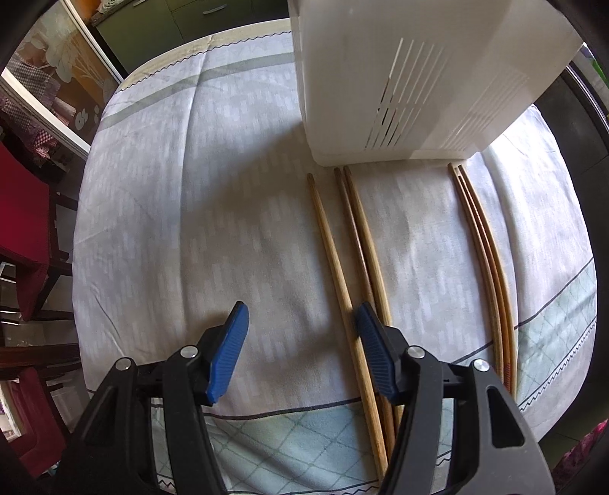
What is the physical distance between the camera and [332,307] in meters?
0.127

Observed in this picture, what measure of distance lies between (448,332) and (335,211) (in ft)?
0.348

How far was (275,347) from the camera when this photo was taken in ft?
0.407

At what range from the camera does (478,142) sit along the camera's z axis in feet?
0.369

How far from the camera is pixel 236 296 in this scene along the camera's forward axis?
0.130 metres

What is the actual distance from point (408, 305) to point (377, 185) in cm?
7.6

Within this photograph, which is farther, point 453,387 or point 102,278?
point 102,278

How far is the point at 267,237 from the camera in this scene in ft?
0.445

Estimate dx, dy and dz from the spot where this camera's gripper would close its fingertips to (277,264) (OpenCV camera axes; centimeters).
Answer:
(-1.4, -2.7, 0.2)

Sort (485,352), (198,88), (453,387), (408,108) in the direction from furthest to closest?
1. (198,88)
2. (485,352)
3. (408,108)
4. (453,387)

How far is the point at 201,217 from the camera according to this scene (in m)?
0.140

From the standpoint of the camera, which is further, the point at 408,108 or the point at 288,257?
the point at 288,257

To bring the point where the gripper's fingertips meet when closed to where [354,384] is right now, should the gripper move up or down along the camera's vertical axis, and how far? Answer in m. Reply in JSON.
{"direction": "down", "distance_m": 0.044}

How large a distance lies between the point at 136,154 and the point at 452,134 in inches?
9.48

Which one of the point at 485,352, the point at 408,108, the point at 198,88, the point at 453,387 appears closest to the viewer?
the point at 453,387

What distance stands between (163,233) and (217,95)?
126mm

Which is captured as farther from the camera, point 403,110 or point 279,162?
point 279,162

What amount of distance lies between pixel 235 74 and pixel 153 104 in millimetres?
91

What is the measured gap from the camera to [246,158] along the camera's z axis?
14.7 centimetres

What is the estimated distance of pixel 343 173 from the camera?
0.141 metres

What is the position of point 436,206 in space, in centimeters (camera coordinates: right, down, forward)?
(8.9, -2.9, 13.6)

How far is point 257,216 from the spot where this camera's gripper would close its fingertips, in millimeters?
61

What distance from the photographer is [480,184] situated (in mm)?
138

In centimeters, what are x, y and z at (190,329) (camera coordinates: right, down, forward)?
(-6.9, 4.9, 12.7)

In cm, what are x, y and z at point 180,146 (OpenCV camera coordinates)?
(-9.6, -8.1, 15.3)

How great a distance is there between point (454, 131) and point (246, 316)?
160 mm

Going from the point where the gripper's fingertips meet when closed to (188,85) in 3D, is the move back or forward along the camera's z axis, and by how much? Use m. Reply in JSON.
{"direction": "forward", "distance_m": 0.038}
